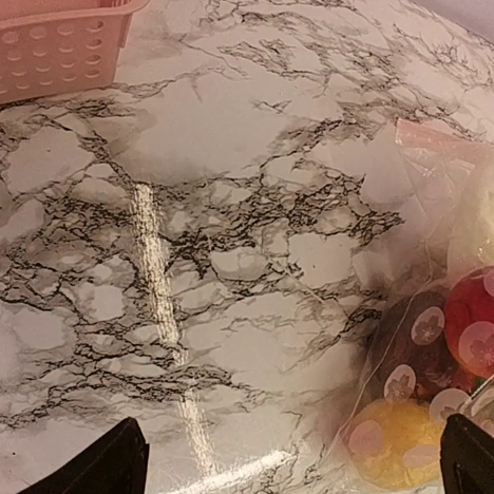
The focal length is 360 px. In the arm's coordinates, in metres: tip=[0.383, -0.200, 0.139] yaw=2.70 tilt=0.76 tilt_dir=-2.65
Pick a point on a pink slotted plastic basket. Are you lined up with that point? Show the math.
Pink slotted plastic basket: pixel (14, 48)
Going straight down, the gripper lands at: (188, 372)
Error right in the image ≈ -0.118 m
Error up in the image ≈ 0.164 m
Image right, in the arm's axes = (cos(yaw), sin(yaw)) = (cos(2.70), sin(2.70)) = (-0.904, 0.427)
Image up, in the arm's axes = (-sin(yaw), cos(yaw)) = (-0.427, -0.904)
Move = error right × image right + error up × image up = -0.118 × (-0.904, 0.427) + 0.164 × (-0.427, -0.904) = (0.037, -0.199) m
Goal = tip + move = (0.383, -0.200) + (0.037, -0.199) = (0.420, -0.399) m
Distance to move = √(0.037² + (-0.199)²) = 0.202 m
Lined up (within 0.02 m)? 0.202 ≥ 0.02, so no
